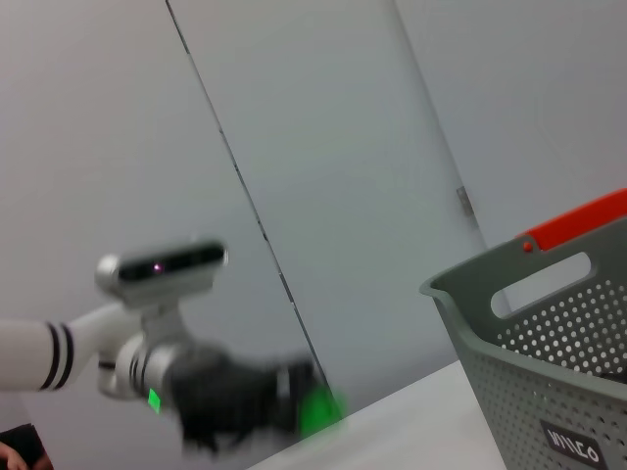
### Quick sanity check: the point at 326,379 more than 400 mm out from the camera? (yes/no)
yes

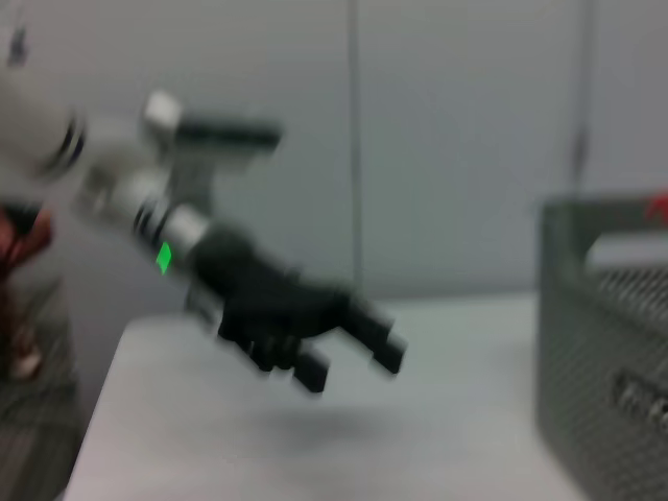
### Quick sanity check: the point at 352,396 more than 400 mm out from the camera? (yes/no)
yes

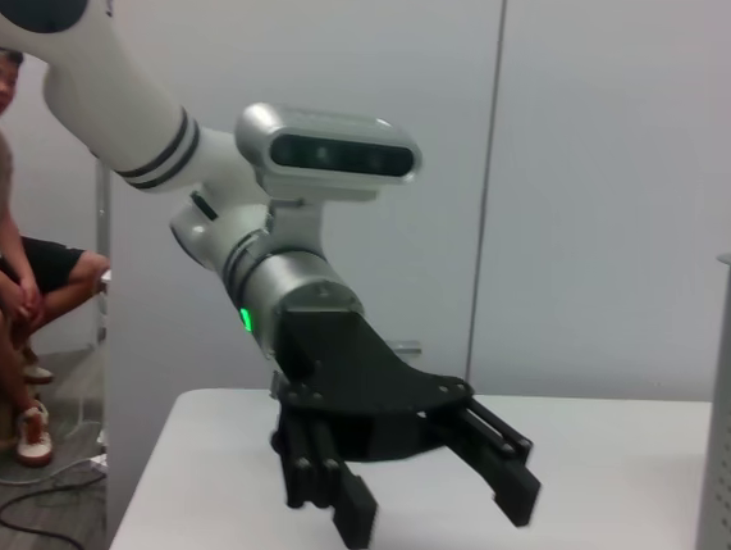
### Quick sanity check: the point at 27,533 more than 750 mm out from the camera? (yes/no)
yes

